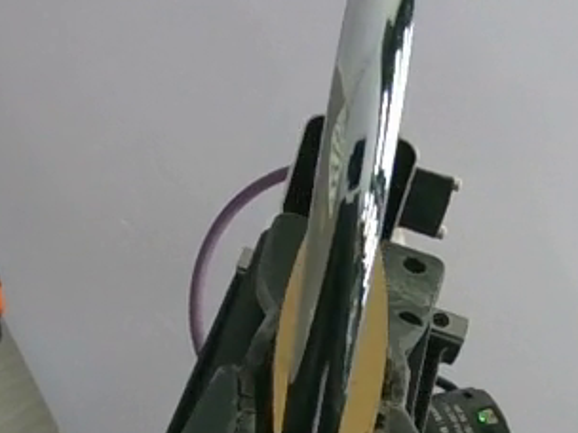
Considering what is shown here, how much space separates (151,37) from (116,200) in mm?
158

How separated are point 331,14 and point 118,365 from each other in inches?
15.53

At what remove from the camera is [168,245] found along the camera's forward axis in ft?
2.641

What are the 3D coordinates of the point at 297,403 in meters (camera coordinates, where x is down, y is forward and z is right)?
(0.029, 0.126, 0.001)

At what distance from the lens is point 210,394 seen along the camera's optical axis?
0.455 feet

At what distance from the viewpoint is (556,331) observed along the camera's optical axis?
778mm

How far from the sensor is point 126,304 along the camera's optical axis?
80.5cm

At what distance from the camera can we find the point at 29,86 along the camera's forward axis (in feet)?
2.685

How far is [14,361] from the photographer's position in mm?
741

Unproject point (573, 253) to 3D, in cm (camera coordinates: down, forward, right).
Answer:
(3.6, 77.9, 27.6)

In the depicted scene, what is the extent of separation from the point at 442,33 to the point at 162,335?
39.4cm

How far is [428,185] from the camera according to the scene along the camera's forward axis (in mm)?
301

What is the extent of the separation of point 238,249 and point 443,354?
0.535 meters

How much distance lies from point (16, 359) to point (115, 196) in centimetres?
17.9

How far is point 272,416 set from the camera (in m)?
0.132

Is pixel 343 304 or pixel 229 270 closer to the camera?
pixel 343 304

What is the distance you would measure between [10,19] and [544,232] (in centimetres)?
54.8

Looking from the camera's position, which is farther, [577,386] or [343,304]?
[577,386]

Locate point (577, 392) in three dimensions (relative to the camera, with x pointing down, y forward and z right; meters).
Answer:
(0.172, 0.775, 0.283)

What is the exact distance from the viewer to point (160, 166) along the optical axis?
2.651 ft

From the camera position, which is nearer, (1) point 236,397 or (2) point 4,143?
(1) point 236,397
